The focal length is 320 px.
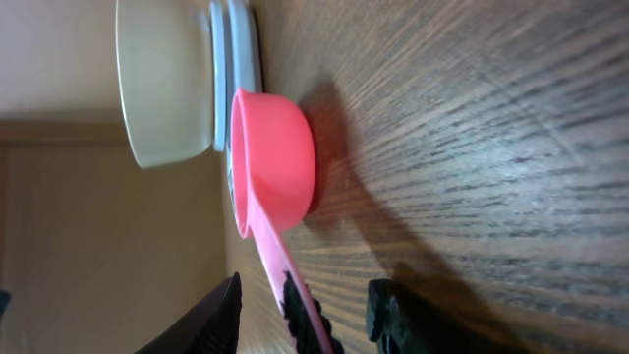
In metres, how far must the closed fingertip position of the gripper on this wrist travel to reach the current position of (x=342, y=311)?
0.043

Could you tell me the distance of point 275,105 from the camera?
14.4 cm

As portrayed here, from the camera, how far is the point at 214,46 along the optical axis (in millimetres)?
254

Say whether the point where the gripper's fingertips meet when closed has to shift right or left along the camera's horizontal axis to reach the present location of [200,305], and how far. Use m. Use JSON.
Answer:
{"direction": "left", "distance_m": 0.025}

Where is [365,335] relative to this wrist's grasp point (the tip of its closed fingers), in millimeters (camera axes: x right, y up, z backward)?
(19, -21, -17)

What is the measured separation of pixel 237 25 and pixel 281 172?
0.180m

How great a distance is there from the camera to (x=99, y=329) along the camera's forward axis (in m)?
0.889

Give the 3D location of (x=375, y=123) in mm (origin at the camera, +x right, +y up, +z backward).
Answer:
(20, 16, -98)

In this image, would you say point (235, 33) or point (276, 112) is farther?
point (235, 33)

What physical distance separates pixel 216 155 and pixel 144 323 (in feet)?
1.785

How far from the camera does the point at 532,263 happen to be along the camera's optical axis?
53mm

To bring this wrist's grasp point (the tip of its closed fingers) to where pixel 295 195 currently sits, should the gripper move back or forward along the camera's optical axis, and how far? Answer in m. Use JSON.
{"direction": "forward", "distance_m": 0.044}

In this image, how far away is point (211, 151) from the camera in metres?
1.073

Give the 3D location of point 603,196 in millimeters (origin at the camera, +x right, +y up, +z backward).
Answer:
(40, -3, -43)

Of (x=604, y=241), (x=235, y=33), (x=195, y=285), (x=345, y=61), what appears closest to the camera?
(x=604, y=241)

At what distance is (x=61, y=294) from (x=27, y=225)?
0.223m

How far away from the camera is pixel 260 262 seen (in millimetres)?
324

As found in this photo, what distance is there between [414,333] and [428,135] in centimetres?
4.4

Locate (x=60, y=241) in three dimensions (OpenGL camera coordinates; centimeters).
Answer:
(-72.8, -18.9, -91.5)

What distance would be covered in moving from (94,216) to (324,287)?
1035mm

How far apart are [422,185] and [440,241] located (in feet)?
0.046

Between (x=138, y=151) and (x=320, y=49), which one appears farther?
(x=138, y=151)

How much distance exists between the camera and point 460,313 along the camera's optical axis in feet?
0.226

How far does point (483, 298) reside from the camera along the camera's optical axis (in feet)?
0.206

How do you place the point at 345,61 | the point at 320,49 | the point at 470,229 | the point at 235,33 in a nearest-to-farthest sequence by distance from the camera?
the point at 470,229 < the point at 345,61 < the point at 320,49 < the point at 235,33

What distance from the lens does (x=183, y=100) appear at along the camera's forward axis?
0.824ft
